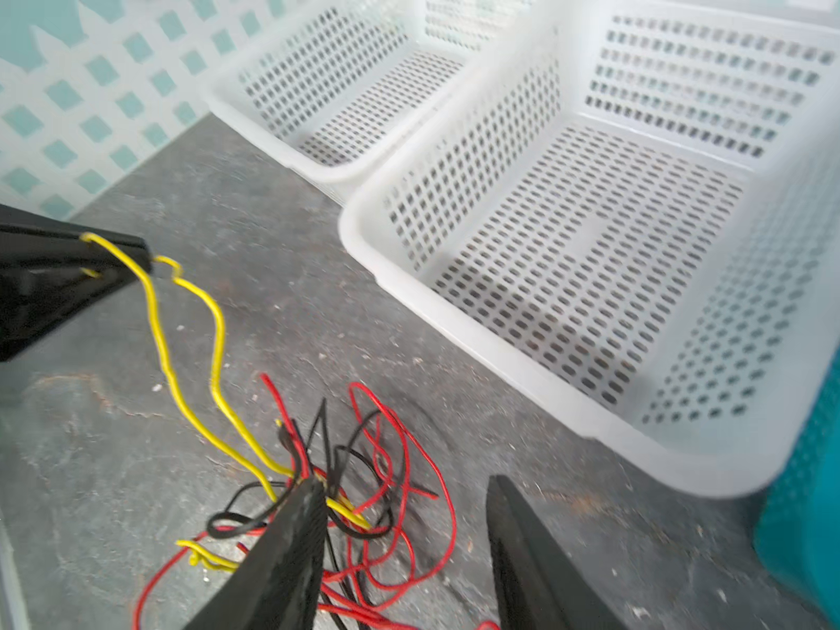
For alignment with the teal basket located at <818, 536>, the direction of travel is right.
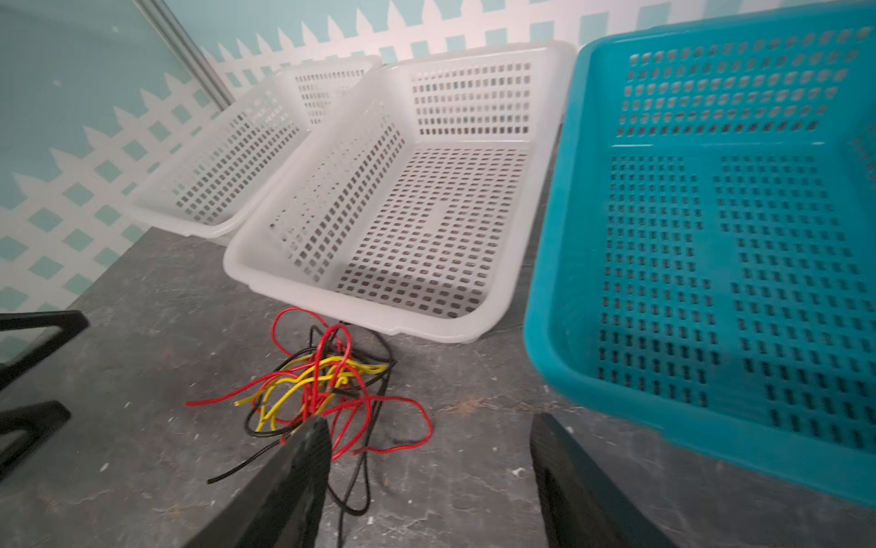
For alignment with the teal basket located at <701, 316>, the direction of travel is right.
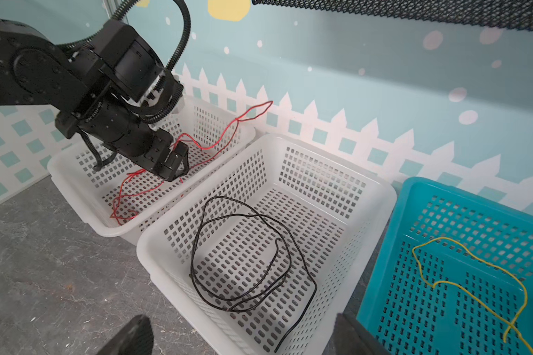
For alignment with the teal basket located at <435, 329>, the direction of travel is right.
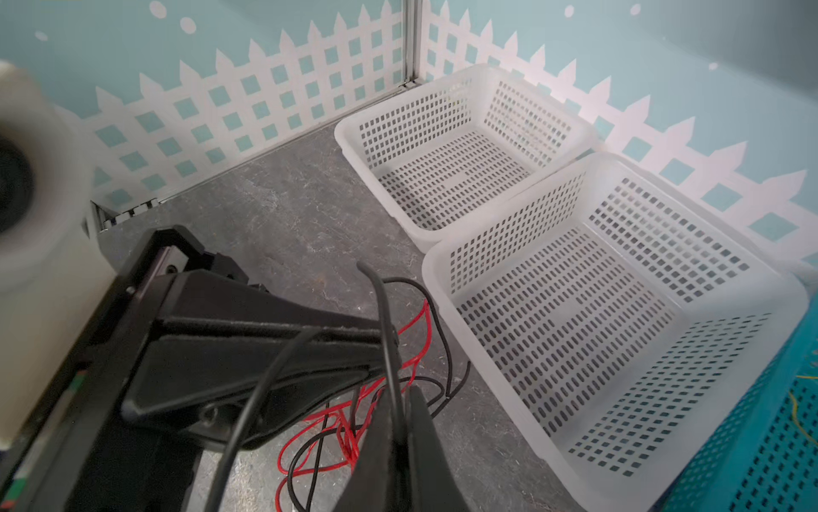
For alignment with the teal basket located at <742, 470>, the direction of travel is right.
